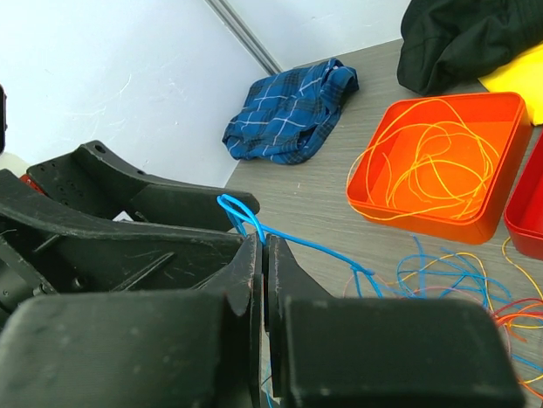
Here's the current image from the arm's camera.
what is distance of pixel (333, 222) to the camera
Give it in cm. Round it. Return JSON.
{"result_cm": 55}

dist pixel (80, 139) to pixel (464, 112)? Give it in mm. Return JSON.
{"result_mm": 689}

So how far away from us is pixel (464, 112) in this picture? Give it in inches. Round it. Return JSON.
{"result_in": 18}

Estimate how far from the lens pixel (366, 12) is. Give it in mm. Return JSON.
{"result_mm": 681}

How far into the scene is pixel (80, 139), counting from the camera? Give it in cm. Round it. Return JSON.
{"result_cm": 69}

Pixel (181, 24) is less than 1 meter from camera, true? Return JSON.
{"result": true}

